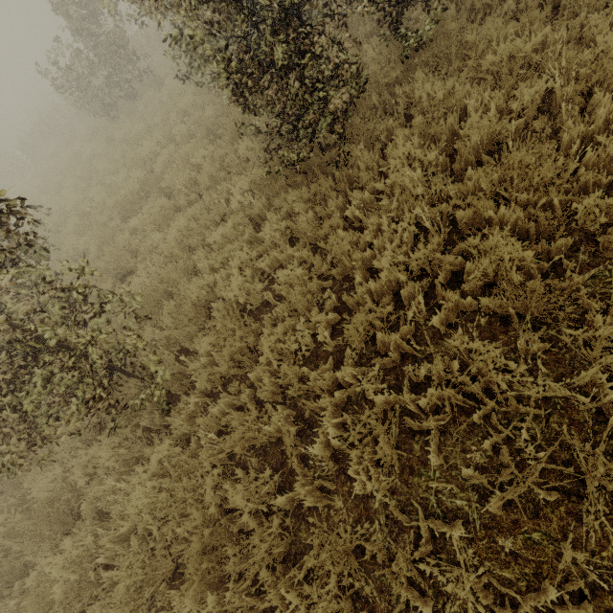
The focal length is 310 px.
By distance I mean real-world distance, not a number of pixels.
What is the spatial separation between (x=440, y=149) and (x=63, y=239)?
1079 centimetres

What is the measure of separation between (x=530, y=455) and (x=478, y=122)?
4023 mm

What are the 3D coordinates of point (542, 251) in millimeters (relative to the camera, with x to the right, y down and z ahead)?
(2395, -559, 3109)

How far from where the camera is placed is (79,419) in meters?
3.31

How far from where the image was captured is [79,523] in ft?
14.6

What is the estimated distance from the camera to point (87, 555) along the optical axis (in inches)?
152

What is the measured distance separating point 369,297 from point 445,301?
82 centimetres

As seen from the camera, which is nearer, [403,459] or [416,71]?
[403,459]

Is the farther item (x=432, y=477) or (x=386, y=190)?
(x=386, y=190)

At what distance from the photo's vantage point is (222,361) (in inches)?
155

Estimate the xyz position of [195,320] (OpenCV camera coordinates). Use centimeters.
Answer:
(-178, 22, 493)

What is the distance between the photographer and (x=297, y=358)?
399cm

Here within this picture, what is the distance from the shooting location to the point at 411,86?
4723mm

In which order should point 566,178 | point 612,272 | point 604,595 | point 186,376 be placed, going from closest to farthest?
point 604,595 < point 612,272 < point 566,178 < point 186,376

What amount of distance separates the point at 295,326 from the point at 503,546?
295 centimetres

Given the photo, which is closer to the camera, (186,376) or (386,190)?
(386,190)

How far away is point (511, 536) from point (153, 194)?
30.7 feet

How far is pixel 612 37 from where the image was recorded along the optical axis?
11.7 ft

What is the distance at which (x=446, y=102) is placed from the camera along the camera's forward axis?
444 centimetres

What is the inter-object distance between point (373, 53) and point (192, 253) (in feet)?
17.4

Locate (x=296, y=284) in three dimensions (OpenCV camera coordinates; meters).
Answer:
(-0.14, -0.30, 4.24)

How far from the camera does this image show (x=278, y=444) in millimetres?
3654

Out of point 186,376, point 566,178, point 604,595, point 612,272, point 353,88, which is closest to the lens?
point 604,595
